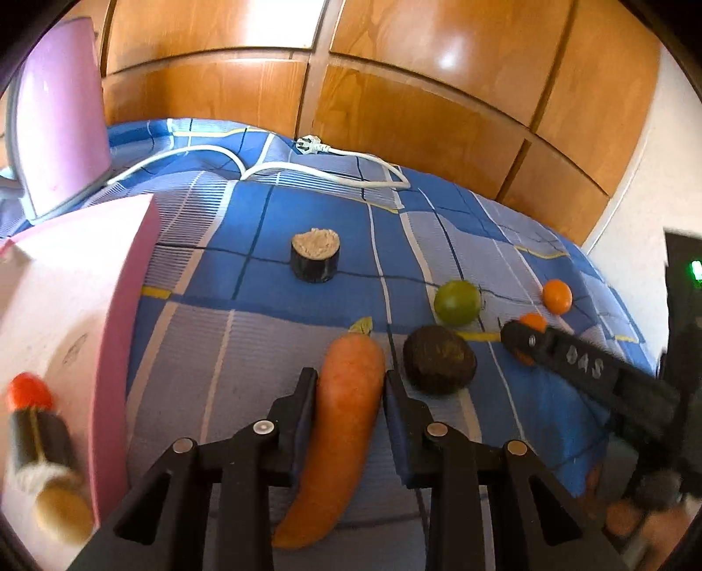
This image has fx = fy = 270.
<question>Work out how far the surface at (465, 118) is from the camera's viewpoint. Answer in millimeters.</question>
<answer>Approximately 333 mm</answer>
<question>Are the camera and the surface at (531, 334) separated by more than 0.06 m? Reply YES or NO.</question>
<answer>YES</answer>
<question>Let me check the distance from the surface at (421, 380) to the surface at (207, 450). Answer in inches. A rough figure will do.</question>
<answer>Approximately 4 in</answer>
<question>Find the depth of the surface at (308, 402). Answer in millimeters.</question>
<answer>Approximately 94 mm</answer>
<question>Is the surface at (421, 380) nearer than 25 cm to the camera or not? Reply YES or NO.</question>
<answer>YES</answer>
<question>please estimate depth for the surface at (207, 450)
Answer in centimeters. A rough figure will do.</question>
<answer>Approximately 7 cm</answer>
